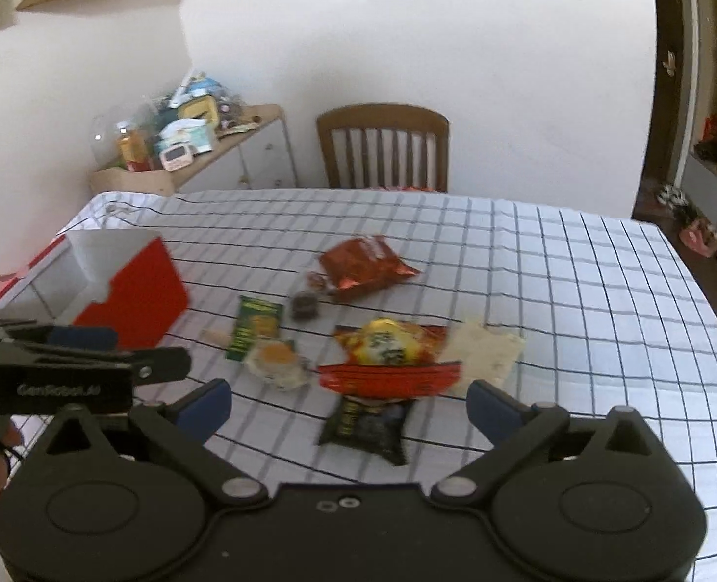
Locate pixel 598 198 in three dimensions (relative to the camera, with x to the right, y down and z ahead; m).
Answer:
(0.837, -0.326, 1.044)

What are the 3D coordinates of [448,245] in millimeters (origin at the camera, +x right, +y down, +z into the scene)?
(119, -61, 476)

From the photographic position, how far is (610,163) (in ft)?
3.13

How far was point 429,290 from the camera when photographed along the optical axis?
16.24 inches

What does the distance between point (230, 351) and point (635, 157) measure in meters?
1.30

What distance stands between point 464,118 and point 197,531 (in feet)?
3.95

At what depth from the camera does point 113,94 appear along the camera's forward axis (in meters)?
0.80

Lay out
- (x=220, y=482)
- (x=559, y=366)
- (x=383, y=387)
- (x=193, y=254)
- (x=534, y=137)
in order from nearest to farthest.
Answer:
(x=220, y=482) → (x=383, y=387) → (x=559, y=366) → (x=193, y=254) → (x=534, y=137)

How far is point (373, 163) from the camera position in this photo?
3.940 feet

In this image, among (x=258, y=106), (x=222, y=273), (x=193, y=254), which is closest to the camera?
(x=222, y=273)

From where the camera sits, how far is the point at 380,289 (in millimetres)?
421

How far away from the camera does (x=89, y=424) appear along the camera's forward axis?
6.5 centimetres

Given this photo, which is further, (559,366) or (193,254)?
(193,254)

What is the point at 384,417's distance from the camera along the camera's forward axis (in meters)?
0.27

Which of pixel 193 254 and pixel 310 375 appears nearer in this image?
pixel 310 375

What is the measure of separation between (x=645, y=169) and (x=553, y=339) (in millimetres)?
2923

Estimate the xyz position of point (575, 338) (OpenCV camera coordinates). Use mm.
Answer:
(226, 48, 330)

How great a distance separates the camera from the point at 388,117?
1.05 meters

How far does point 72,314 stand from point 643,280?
33.35 inches

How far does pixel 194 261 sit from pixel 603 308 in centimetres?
56.7

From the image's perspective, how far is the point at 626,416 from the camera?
0.07m

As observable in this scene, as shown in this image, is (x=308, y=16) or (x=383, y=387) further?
(x=308, y=16)

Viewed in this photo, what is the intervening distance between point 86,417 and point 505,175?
125.5 centimetres
